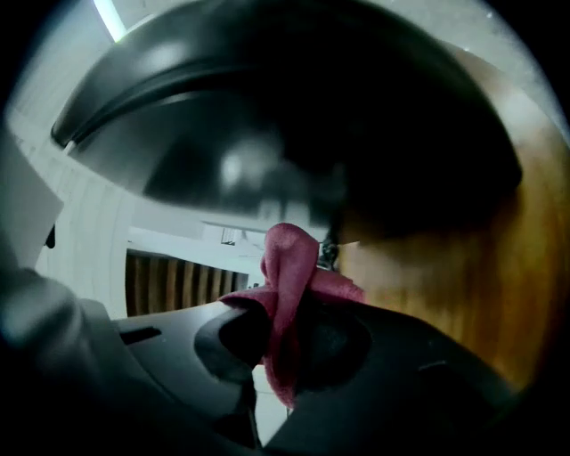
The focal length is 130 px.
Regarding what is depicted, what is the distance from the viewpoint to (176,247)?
3.551 feet

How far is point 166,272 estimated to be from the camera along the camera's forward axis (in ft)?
5.394

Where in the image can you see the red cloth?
[289,268]

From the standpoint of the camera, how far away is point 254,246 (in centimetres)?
145.7
